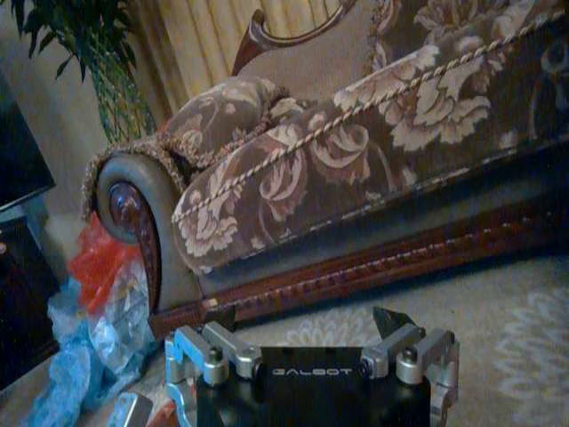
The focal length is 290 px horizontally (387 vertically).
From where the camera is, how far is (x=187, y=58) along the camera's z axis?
2.306m

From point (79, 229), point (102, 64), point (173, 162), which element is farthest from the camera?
point (79, 229)

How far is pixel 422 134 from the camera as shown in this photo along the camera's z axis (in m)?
0.600

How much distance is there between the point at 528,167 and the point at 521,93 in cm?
16.9

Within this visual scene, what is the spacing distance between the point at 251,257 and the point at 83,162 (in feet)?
6.545

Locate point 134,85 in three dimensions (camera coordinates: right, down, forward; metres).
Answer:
(-0.979, -0.638, 1.838)

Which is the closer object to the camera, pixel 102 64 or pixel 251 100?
pixel 251 100

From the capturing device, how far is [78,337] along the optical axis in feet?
3.697

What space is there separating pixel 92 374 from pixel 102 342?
9.0 cm

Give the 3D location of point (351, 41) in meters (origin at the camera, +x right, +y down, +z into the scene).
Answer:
(0.310, -0.645, 1.396)

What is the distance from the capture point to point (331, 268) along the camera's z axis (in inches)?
32.84

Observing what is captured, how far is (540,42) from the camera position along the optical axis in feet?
1.712

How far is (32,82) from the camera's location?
77.84 inches

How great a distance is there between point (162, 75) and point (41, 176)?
1.026 m

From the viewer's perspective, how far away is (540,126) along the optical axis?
1.758ft

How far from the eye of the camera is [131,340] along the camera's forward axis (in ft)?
3.579

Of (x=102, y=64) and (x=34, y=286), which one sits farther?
(x=34, y=286)

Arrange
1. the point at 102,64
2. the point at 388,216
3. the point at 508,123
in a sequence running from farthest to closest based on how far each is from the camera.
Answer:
1. the point at 102,64
2. the point at 388,216
3. the point at 508,123

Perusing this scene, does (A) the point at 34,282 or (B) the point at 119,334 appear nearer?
(B) the point at 119,334

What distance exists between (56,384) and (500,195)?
59.48 inches

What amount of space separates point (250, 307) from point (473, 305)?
632 mm

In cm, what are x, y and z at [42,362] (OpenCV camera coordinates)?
(-147.8, 64.8, 172.6)

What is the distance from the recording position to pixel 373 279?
79.7cm
